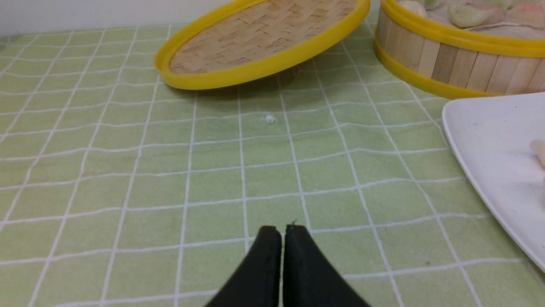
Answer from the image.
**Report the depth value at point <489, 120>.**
About 14.4in from the camera.

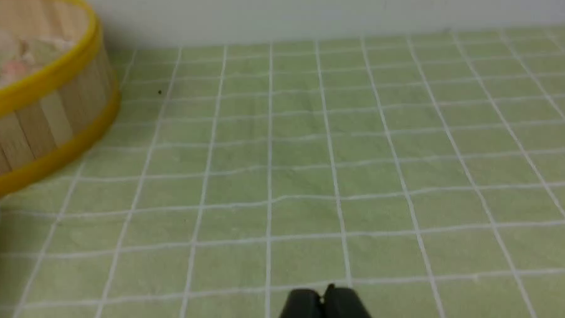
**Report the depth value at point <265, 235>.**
About 14.3in from the camera.

